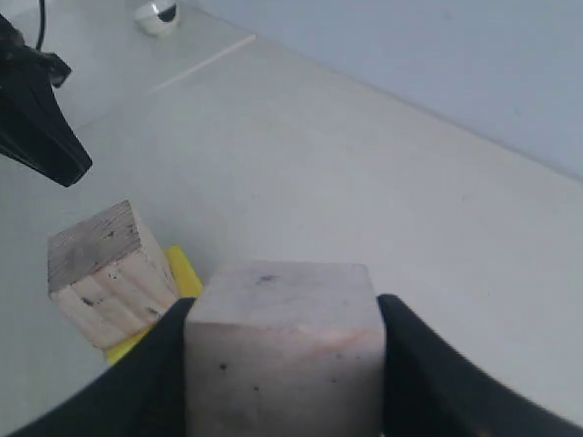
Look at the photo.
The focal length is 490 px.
Depth of the point at <405, 381> from the viewer?

9.1 centimetres

Give me the direct distance from the point at <351, 332> to the point at <48, 193>.

73.0 centimetres

camera-to-point at <48, 193> minus camera-to-point at <347, 201>?

20.5 centimetres

Guess how far the point at <193, 61> is from the lens.

93.6 centimetres

Say how far the point at <321, 432> is from the point at <347, 201>.

42.5 centimetres

The point at <321, 432> or the point at <527, 63>: which one is farther away from the camera?

the point at <527, 63>

How far away from the viewer does the point at <351, 332> sit?

9.4 centimetres

